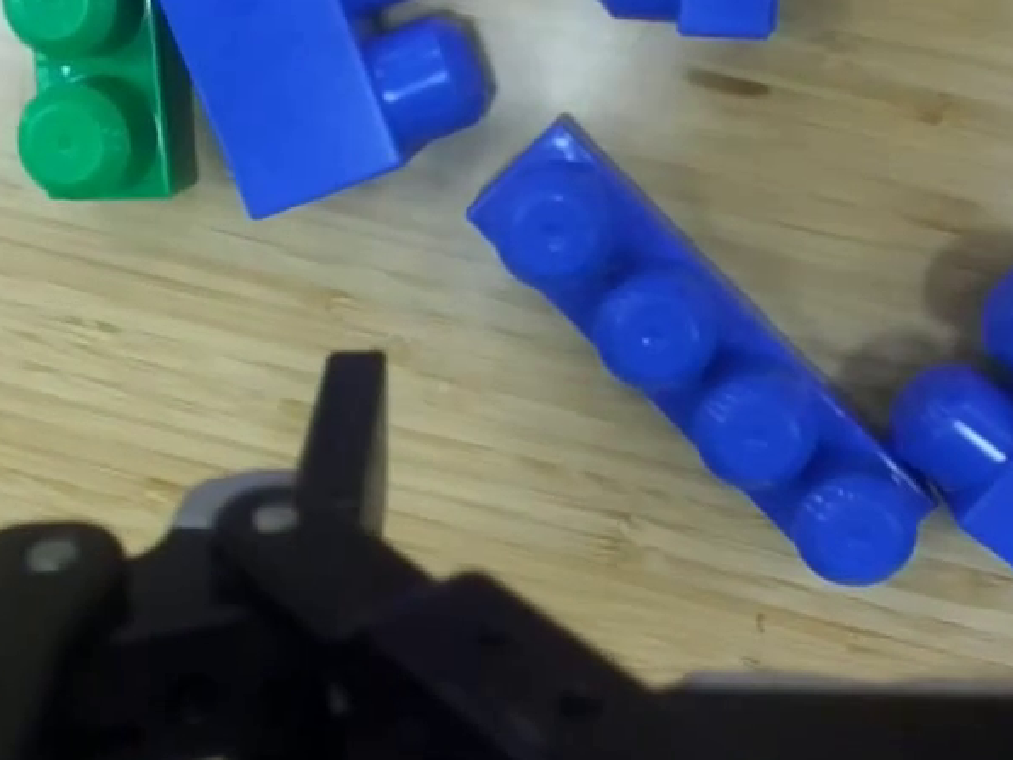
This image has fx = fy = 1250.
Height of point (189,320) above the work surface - 0.000m.
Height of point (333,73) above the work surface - 0.032m.
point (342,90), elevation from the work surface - 0.032m.
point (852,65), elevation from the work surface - 0.000m.
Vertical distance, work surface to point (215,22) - 0.032m.
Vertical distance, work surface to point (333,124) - 0.032m.
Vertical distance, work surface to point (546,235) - 0.039m.
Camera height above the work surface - 0.296m.
